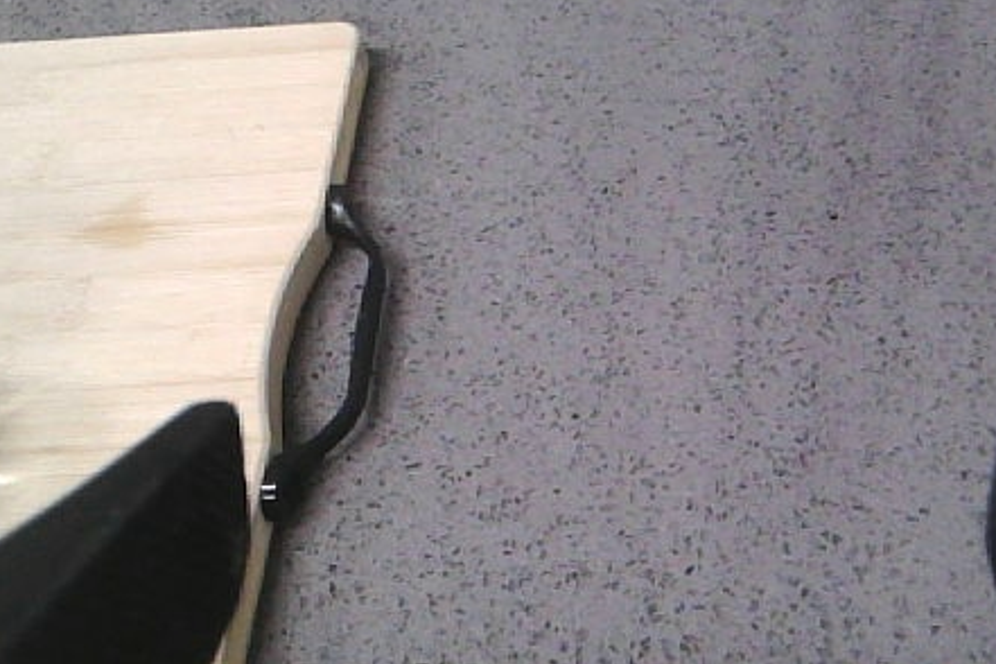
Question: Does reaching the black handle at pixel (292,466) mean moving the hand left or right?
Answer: Left, I think.

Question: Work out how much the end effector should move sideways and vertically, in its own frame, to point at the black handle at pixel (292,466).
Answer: You'd move 9.0 cm left and 10.8 cm down.

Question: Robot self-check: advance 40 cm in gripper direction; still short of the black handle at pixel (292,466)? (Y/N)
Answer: N

